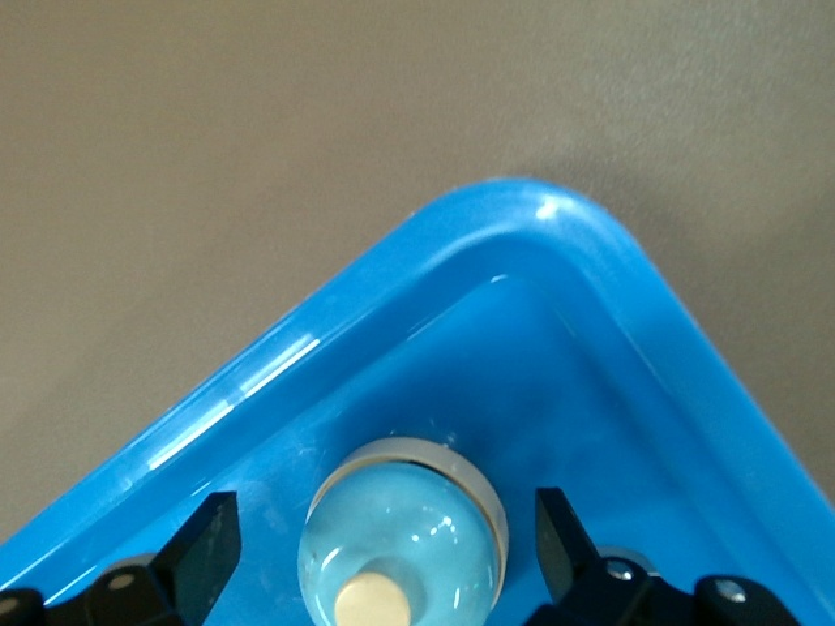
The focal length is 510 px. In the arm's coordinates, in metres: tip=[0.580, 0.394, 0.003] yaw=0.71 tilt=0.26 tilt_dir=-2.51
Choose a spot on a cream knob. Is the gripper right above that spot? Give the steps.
Cream knob: at (372, 601)
Spot straight below the gripper: (387, 498)
Error right in the image ≈ 0.008 m, ignoring height (the point only appears left of the landing spot because of the viewpoint)
Error up in the image ≈ -0.011 m
Image right, in the arm's axes = (cos(yaw), sin(yaw)) = (cos(0.71), sin(0.71)) = (0.758, 0.652)
Image up, in the arm's axes = (-sin(yaw), cos(yaw)) = (-0.652, 0.758)
Move = error right × image right + error up × image up = 0.008 × (0.758, 0.652) + (-0.011) × (-0.652, 0.758) = (0.013, -0.003) m
Target = tip + move = (0.580, 0.394) + (0.013, -0.003) = (0.593, 0.391) m
Distance to move = √(0.013² + (-0.003)²) = 0.013 m
Lined up (within 0.02 m)? 0.013 < 0.02, so yes
